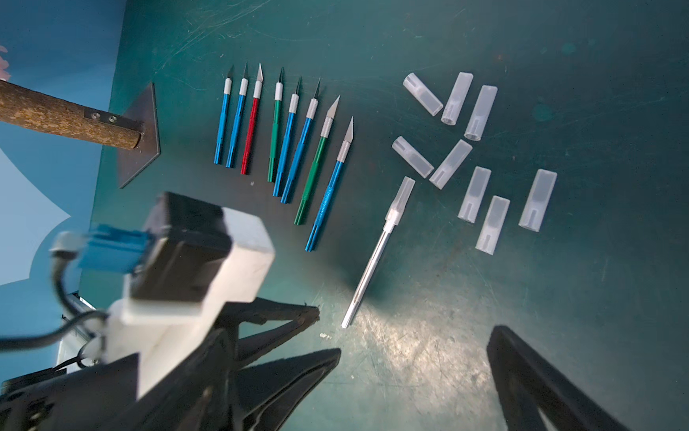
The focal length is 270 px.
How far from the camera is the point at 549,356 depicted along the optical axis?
182 millimetres

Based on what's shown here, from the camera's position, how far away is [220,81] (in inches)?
15.25

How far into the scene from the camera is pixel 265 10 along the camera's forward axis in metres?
0.347

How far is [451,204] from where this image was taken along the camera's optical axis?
0.713ft

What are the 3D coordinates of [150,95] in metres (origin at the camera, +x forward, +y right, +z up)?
(0.492, -0.358, 0.209)

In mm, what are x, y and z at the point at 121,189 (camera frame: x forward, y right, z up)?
(525, -428, 48)

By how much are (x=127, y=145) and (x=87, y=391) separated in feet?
1.627

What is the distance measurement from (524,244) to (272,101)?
30.3 cm

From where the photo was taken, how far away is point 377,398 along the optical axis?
0.243 m

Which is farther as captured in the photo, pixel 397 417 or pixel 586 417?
pixel 397 417

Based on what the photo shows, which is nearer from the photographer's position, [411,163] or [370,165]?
[411,163]

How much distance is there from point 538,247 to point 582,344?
0.201 feet

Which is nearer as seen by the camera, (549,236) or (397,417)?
(549,236)

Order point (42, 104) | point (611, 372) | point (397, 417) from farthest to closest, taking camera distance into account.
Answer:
point (42, 104), point (397, 417), point (611, 372)

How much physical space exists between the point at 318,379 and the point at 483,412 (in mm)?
125

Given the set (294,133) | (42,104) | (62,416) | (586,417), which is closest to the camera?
(586,417)

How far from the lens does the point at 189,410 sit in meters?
0.083

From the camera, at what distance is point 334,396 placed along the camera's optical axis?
0.871ft

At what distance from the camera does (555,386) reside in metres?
0.069

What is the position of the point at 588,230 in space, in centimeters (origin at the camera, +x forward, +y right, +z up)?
(17.3, 16.4, -0.9)

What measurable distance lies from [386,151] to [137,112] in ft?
1.729

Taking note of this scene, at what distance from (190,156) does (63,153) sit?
14.37 inches

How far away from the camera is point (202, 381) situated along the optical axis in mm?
86
